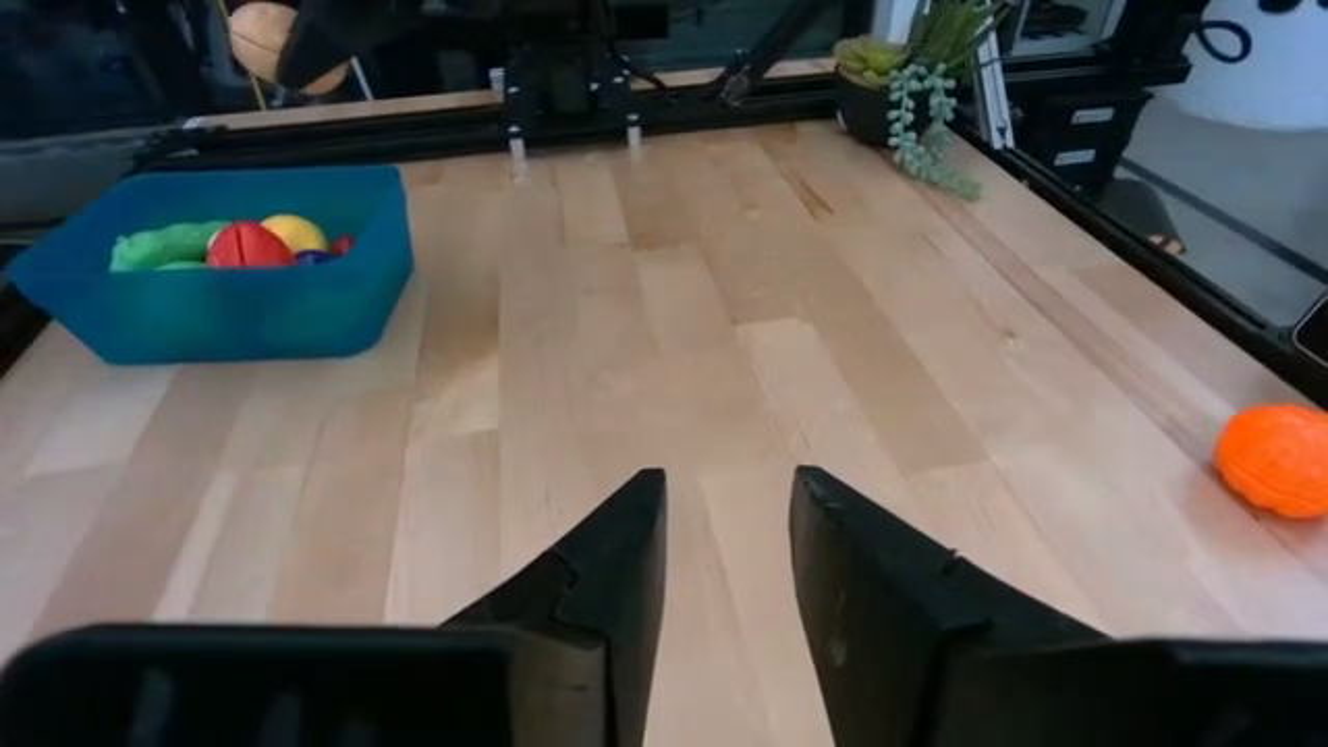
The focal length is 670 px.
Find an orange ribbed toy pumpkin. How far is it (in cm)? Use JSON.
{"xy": [1275, 436], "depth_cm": 28.5}
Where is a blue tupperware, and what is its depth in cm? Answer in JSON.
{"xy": [283, 312], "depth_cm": 36.8}
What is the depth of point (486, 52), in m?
0.85
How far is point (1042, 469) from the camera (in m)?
0.32
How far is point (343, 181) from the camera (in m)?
0.44
